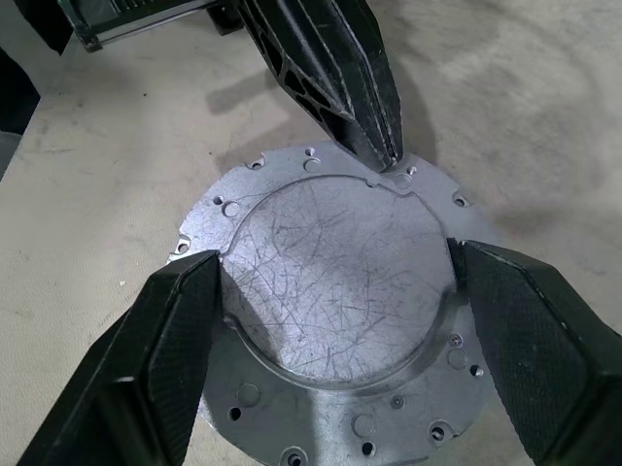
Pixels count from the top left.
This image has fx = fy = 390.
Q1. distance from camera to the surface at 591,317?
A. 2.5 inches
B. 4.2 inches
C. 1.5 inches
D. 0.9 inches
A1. A. 2.5 inches

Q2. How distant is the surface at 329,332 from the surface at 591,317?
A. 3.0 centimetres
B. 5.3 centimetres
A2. B. 5.3 centimetres

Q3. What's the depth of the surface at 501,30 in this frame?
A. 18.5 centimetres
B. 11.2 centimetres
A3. A. 18.5 centimetres

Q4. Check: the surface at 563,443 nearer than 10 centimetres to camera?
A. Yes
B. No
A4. A. Yes

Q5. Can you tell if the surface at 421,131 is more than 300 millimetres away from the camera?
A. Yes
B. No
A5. B. No

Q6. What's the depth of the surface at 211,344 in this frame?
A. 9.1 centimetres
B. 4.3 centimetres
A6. A. 9.1 centimetres

